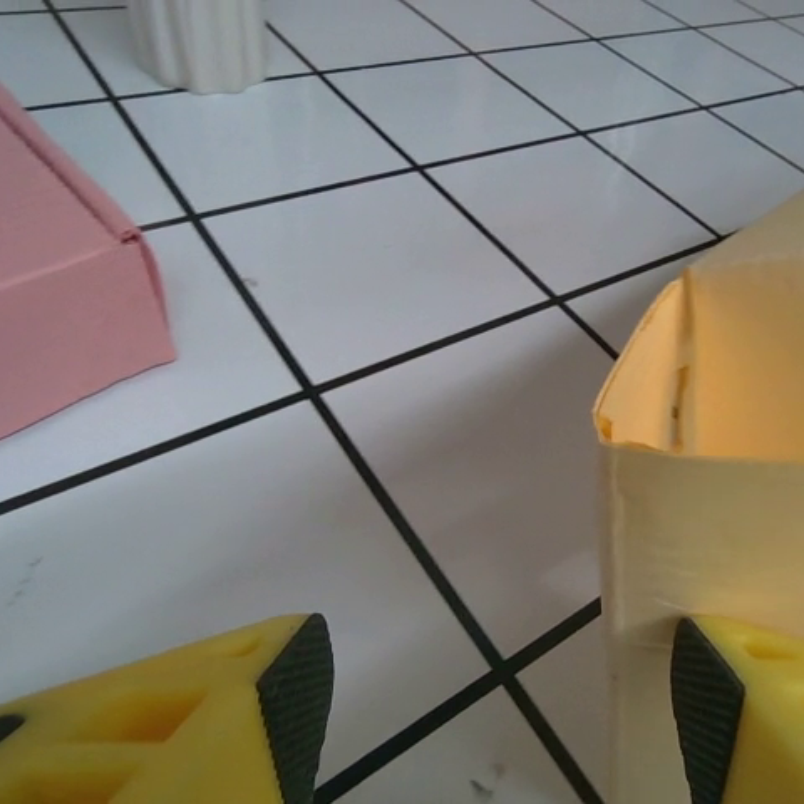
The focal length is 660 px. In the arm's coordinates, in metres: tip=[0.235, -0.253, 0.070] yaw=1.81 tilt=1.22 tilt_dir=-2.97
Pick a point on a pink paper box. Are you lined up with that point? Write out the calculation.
Pink paper box: at (62, 297)
Spot straight below the gripper: (447, 771)
Gap right in the picture: about -0.107 m
Gap up in the picture: about 0.093 m
Picture right, in the arm's axes = (cos(yaw), sin(yaw)) = (cos(1.81), sin(1.81)) = (-0.237, 0.972)
Picture up, in the arm's axes = (-sin(yaw), cos(yaw)) = (-0.972, -0.237)
Move = gap right * picture right + gap up * picture up = -0.107 * (-0.237, 0.972) + 0.093 * (-0.972, -0.237) = (-0.065, -0.126) m
New position = tip + move = (0.235, -0.253) + (-0.065, -0.126) = (0.170, -0.379) m
Distance to move = sqrt((-0.065)^2 + (-0.126)^2) = 0.142 m
Lined up (within 0.02 m)? 0.142 >= 0.02, so no
